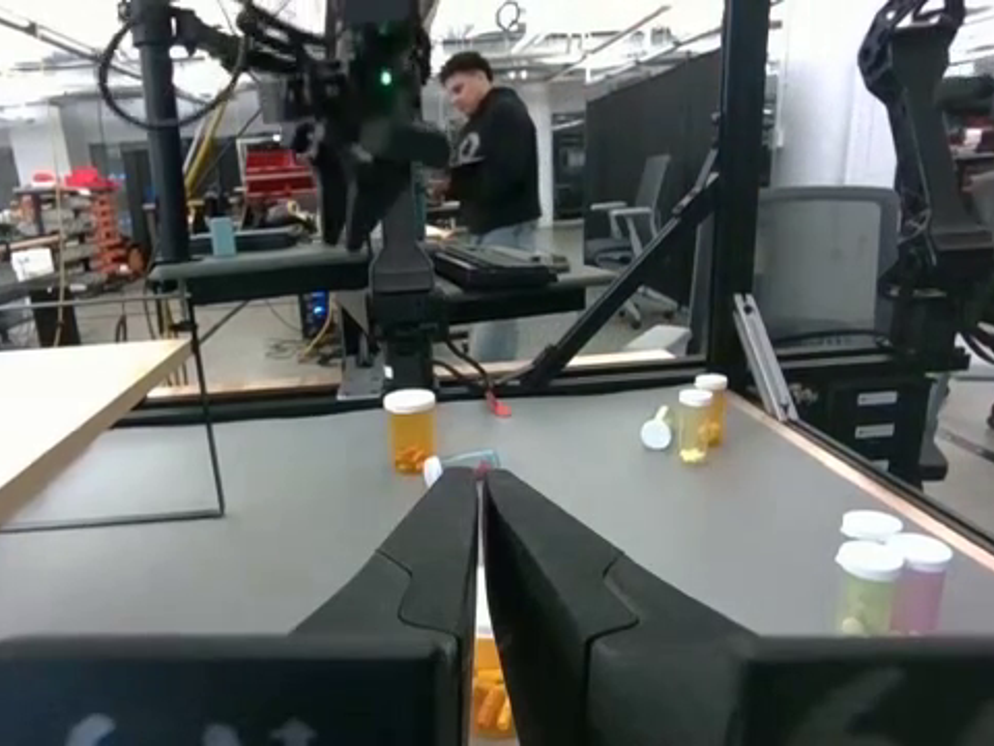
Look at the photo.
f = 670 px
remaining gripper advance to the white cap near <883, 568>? 17.7 cm.
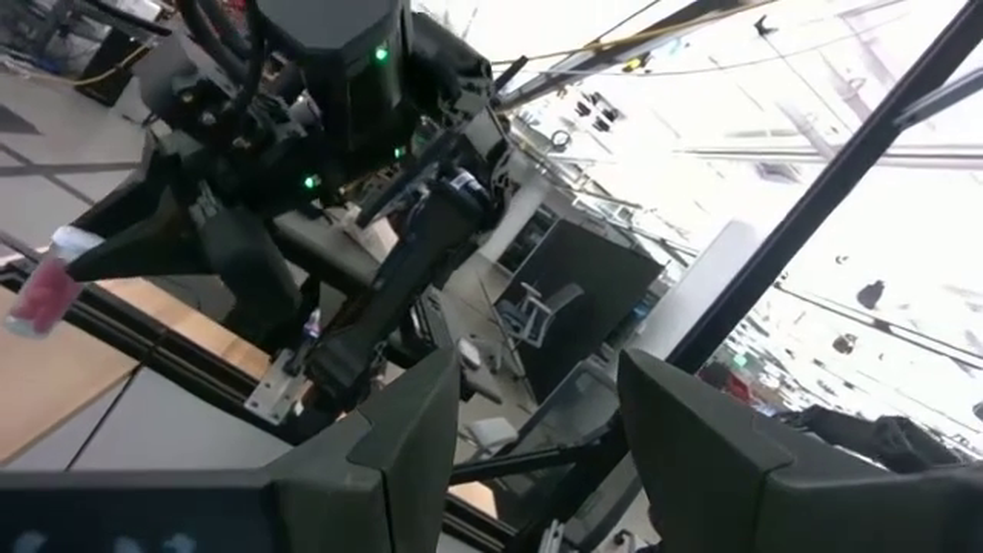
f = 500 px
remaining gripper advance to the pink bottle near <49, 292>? 15.3 cm.
